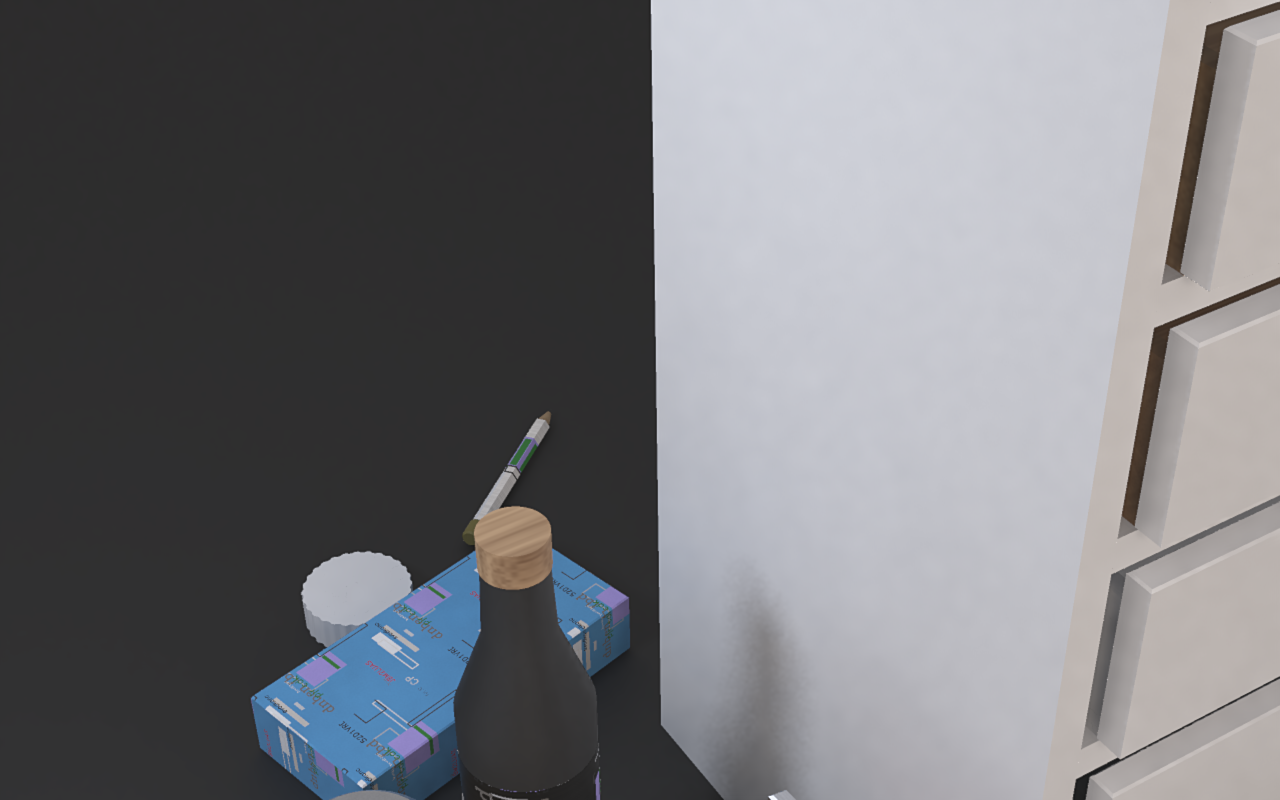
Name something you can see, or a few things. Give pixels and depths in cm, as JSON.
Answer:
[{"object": "pencil", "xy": [510, 474], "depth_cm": 113.6}, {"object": "box", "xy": [410, 682], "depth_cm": 96.2}]

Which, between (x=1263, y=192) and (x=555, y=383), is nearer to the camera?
(x=1263, y=192)

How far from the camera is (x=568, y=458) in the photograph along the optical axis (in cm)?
116.3

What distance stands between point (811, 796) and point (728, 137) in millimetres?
305

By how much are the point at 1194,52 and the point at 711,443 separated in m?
0.349

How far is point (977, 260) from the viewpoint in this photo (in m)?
0.617

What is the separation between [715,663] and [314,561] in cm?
29.1

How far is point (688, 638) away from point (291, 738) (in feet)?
0.658

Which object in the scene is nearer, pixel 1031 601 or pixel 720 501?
pixel 1031 601

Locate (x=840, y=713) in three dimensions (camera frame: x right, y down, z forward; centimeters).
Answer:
(8.3, 13.0, 80.6)

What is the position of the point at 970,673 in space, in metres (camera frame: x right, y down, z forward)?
(0.120, 0.099, 0.704)

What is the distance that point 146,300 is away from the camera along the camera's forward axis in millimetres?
1307

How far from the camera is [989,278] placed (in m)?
0.614

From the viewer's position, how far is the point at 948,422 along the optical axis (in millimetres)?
662

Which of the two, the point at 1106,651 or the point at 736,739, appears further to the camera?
the point at 736,739

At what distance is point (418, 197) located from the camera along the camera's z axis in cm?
140.9

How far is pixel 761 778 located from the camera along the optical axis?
0.899 metres

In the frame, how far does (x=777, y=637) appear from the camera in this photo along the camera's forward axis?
83.5 cm
